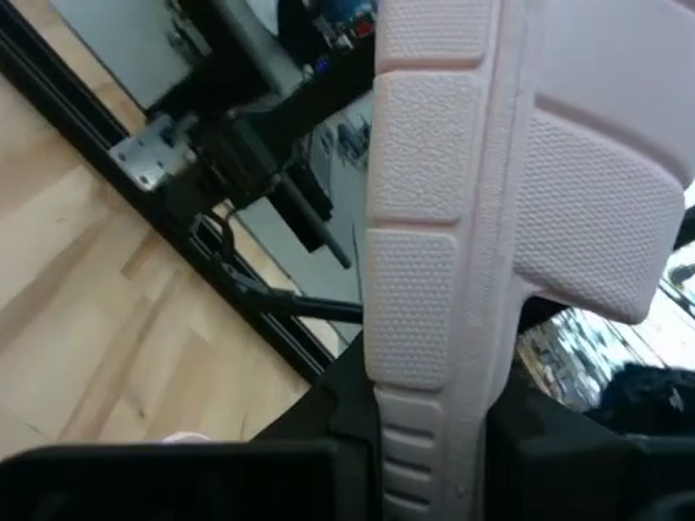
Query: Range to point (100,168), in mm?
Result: 464 mm
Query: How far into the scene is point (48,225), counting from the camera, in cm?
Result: 37.6 cm
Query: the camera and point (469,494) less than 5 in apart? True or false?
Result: true
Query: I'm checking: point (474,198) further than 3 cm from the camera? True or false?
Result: true
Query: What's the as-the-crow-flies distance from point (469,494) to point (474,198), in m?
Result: 0.046 m
